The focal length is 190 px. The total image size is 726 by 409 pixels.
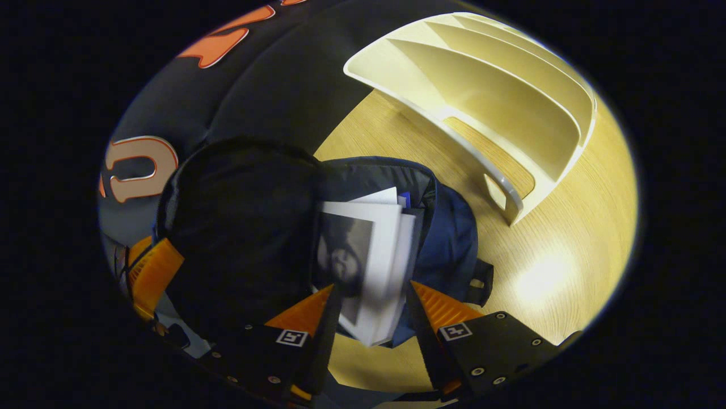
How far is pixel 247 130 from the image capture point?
0.329m

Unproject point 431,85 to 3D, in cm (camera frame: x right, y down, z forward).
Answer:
(9.9, -20.4, 19.5)

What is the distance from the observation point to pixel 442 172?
0.818 feet

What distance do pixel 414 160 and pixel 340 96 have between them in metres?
0.343

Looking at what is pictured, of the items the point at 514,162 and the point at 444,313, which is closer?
the point at 444,313

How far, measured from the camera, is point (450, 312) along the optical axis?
0.079 m

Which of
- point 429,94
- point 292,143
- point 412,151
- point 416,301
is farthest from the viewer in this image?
point 292,143

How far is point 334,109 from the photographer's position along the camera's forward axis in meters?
0.449

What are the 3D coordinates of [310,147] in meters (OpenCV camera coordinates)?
(-0.157, -0.203, 0.491)

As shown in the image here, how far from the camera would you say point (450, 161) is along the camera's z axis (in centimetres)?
24.1

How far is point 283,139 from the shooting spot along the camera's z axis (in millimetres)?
414

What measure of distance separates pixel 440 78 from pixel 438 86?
0.016 metres

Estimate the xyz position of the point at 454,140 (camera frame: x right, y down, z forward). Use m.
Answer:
(0.056, -0.048, 0.096)

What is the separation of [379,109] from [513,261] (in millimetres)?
433

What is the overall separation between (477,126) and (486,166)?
0.631ft

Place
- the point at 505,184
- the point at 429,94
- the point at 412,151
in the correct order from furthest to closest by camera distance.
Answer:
the point at 412,151 > the point at 429,94 > the point at 505,184

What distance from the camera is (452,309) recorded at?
82 mm

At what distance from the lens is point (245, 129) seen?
1.059 feet

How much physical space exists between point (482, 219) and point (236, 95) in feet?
1.580

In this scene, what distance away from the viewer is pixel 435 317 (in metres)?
0.077

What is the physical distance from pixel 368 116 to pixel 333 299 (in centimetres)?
43.6

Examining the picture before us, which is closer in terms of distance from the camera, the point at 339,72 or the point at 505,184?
the point at 505,184

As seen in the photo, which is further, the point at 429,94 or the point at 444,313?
the point at 429,94
